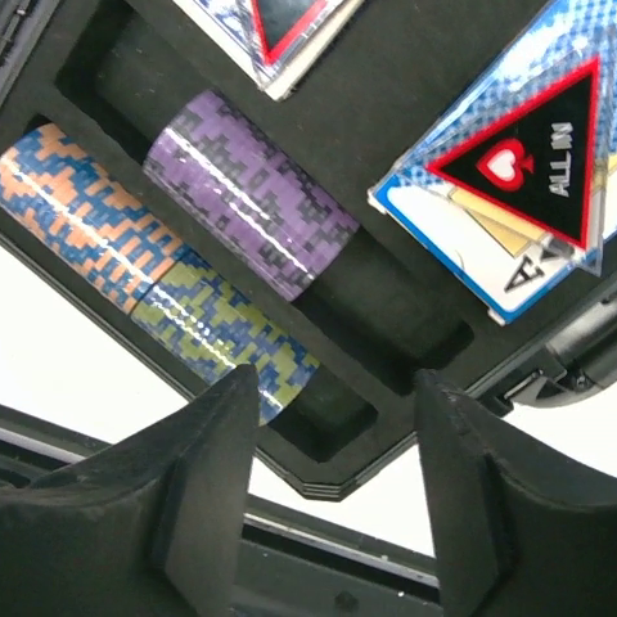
<question>depth from camera for the purple chip roll
a) 18 cm b) 9 cm</question>
<answer>a</answer>
<question>How long is the purple chip roll from one end to the other?
a) 7 cm b) 30 cm c) 63 cm d) 14 cm</question>
<answer>a</answer>
<question>How much jaw opening does the purple chip roll require?
a) 4 cm b) 7 cm</question>
<answer>a</answer>
<question>Between the red-black triangle at (522, 163) and the purple chip roll at (239, 185), what's the distance?
a) 18 cm b) 9 cm</question>
<answer>b</answer>
<question>Camera-to-red-black triangle at (522, 163) range?
a) 17 cm b) 26 cm</question>
<answer>a</answer>
